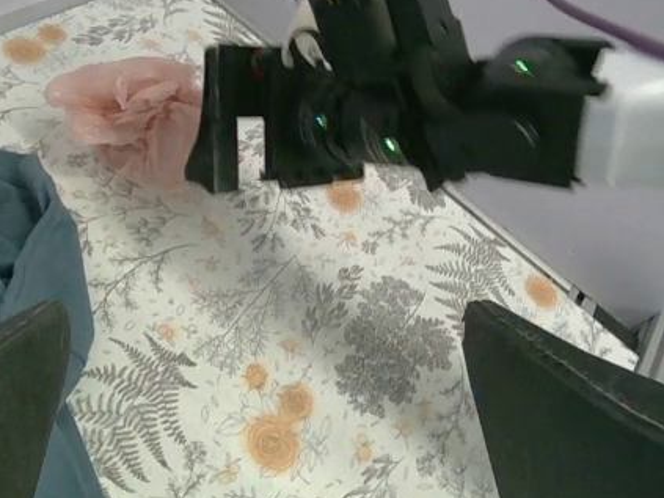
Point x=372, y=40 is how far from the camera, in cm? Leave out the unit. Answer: 35.5
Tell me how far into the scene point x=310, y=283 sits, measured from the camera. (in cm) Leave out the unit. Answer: 62.5
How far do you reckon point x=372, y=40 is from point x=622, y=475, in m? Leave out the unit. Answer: 0.302
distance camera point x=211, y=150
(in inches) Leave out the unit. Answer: 17.8
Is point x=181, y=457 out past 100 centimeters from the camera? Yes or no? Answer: no
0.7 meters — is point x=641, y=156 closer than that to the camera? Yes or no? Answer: yes
